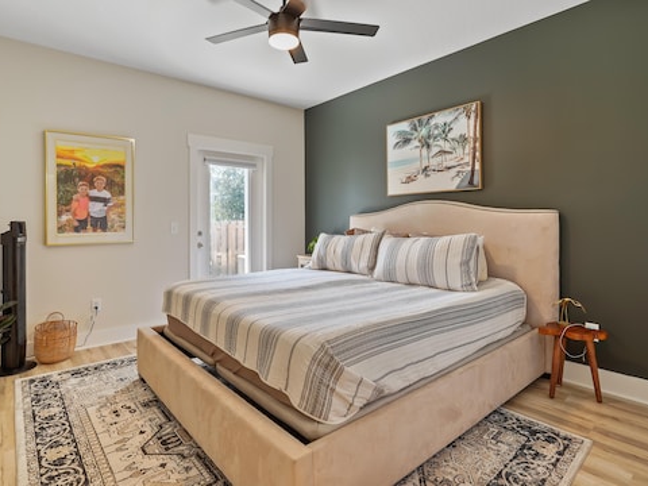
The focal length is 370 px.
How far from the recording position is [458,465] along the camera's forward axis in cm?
173

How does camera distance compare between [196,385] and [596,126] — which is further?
[596,126]

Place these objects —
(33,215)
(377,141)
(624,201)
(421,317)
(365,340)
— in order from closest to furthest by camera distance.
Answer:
(365,340) < (421,317) < (624,201) < (33,215) < (377,141)

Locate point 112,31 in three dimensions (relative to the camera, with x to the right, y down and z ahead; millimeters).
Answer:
(-1623, -1620, 2804)

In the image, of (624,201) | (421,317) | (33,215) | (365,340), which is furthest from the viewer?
(33,215)

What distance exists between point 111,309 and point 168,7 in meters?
2.56

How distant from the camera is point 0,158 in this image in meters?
2.86

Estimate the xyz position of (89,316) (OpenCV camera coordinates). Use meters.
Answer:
(-2.10, 0.66, 3.27)

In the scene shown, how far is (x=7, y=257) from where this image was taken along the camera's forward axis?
2.66 metres

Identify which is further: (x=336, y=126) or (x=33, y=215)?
(x=336, y=126)

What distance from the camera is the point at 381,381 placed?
1496 millimetres

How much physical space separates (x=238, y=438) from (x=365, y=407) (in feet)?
1.68

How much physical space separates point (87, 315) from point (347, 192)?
291 centimetres

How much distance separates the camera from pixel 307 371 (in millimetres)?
1346

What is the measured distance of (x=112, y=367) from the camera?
2.80 meters

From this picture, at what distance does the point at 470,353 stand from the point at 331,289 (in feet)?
2.98

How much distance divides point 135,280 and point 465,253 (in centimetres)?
296

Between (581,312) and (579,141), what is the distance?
3.89 feet

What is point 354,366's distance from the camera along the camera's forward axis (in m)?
1.41

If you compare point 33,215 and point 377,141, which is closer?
point 33,215

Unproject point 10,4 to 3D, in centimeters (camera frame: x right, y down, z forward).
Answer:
(-211, -160, 244)

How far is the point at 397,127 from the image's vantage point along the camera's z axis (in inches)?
148

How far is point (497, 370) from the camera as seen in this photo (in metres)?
2.15
